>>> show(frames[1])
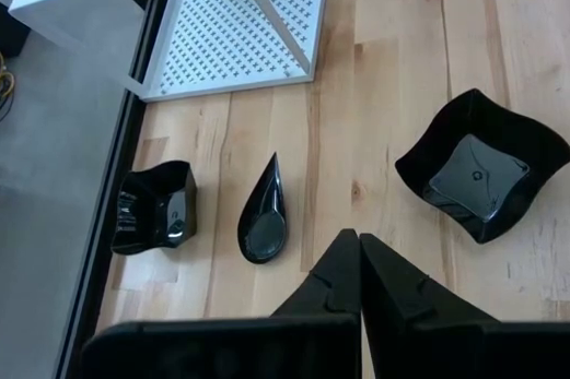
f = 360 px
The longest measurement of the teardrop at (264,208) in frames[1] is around 79 millimeters.
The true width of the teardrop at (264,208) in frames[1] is 38 millimeters.
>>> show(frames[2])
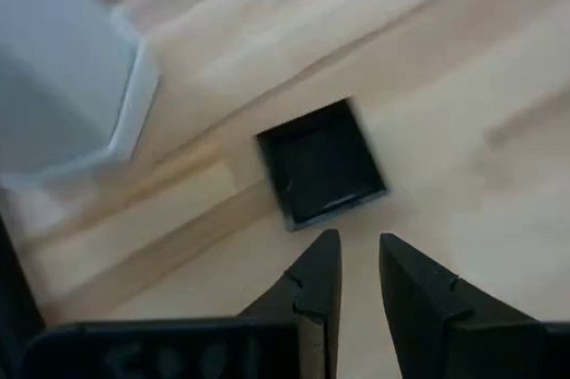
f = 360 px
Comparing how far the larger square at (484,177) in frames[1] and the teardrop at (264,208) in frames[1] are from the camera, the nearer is the larger square.
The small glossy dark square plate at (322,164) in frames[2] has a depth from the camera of 209 millimeters.
